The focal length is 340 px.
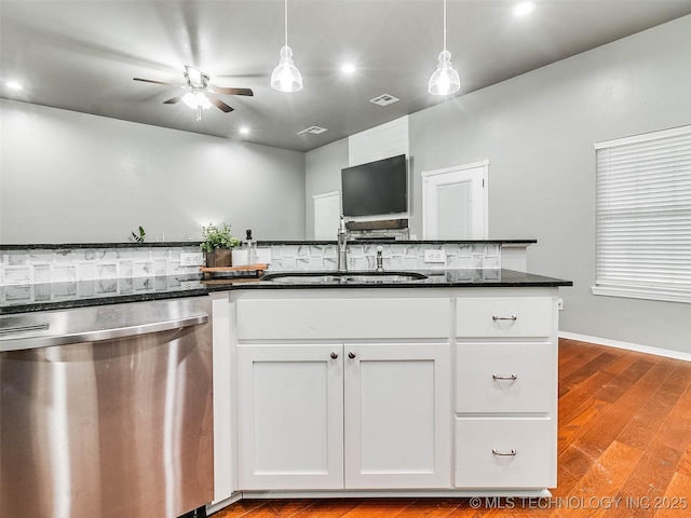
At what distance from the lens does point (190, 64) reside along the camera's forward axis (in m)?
3.58

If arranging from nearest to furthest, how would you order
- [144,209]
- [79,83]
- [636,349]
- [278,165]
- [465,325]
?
[465,325] → [636,349] → [79,83] → [144,209] → [278,165]

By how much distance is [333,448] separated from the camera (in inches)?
48.9

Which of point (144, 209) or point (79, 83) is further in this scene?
point (144, 209)

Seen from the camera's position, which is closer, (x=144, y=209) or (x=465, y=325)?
(x=465, y=325)

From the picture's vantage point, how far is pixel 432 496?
1.28m

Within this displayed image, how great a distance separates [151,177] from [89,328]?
5.12m

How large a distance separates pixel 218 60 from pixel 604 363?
4.50m

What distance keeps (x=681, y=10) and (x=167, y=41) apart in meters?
4.32

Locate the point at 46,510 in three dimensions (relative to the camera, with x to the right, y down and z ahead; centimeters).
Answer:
(-83, 70, 95)

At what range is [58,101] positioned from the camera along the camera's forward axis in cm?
443

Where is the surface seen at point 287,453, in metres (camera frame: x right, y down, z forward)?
(-0.21, 0.71, 1.24)

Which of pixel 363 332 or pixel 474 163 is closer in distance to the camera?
pixel 363 332

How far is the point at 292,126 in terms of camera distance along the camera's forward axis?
550cm

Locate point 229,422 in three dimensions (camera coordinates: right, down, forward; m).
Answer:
(-0.42, 0.59, 1.22)

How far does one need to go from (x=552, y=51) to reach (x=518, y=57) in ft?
0.95

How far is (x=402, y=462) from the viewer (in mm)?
1248

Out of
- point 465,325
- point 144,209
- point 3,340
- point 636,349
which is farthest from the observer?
point 144,209

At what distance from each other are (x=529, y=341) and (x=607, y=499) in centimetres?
72

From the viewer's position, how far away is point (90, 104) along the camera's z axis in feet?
14.8

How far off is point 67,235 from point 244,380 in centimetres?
500

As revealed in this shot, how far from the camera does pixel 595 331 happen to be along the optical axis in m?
3.27

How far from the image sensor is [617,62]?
3096 mm
